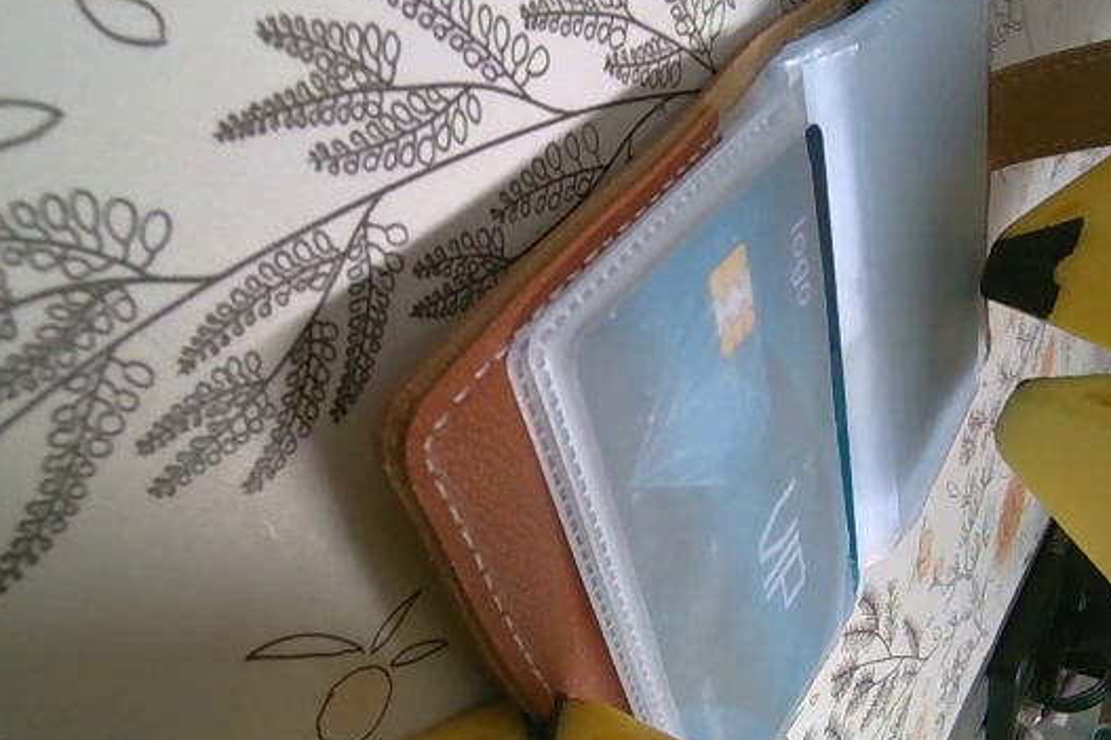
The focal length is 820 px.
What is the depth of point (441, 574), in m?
0.07
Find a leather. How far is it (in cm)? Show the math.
Position in the image: (1090, 95)
Edge pixels: (1080, 47), (1102, 143)
Apparent size = √((1102 − 1080)² + (143 − 47)²) = 98 px
Physical size ≈ 1.9 cm
Distance from the camera = focal length × physical size / apparent size = 820 × 1.9 / 98 = 15.9 cm
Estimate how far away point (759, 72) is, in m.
0.10
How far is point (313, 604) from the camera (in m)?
0.07
